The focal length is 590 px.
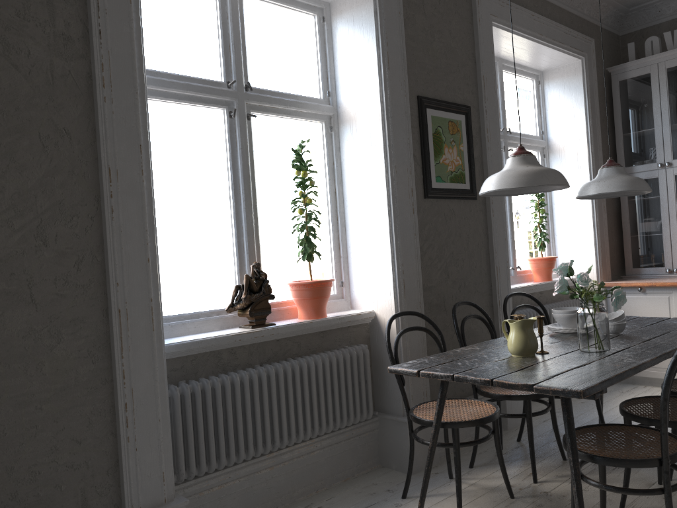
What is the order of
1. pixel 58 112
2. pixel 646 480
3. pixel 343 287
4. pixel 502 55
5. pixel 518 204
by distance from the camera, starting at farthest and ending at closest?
pixel 518 204 > pixel 502 55 > pixel 343 287 > pixel 646 480 > pixel 58 112

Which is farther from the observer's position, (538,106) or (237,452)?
(538,106)

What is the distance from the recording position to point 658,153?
16.4 feet

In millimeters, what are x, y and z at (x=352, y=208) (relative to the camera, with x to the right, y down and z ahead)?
(-70, -270, 3493)

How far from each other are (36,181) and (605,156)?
463 centimetres

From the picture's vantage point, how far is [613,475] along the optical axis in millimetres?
3023

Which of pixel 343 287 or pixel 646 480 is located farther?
pixel 343 287

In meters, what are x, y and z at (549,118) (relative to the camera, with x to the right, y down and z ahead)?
(1.66, -1.22, 5.25)

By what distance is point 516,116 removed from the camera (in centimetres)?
1167

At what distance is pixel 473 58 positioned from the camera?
3.92 m

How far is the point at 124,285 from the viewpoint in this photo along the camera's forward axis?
2225 mm

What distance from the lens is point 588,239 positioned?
5041 mm

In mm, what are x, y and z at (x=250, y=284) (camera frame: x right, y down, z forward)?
(-565, 153, 2913)

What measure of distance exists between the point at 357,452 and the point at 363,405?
288 mm

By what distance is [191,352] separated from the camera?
8.65ft

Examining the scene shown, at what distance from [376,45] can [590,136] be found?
2545 mm

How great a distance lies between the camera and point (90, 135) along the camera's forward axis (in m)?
2.20

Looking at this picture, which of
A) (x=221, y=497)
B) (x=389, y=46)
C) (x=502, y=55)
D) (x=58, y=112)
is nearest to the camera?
(x=58, y=112)

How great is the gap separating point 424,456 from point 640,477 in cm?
111

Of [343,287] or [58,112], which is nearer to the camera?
[58,112]

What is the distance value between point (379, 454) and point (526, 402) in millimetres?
919

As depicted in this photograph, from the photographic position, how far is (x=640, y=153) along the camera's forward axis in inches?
202

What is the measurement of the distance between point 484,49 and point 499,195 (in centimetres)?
170
